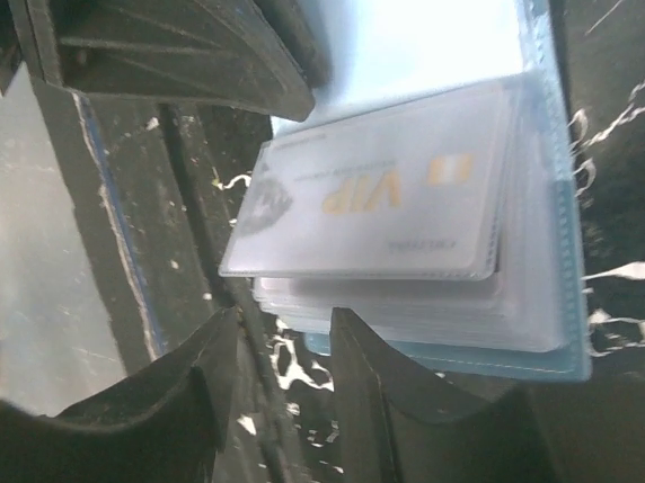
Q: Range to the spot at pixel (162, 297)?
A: Roughly 286 millimeters
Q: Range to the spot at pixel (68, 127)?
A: Roughly 303 millimeters
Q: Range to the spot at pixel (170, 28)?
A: Roughly 136 millimeters
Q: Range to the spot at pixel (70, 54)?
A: Roughly 137 millimeters
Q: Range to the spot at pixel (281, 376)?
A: Roughly 233 millimeters
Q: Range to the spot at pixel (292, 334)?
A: Roughly 221 millimeters
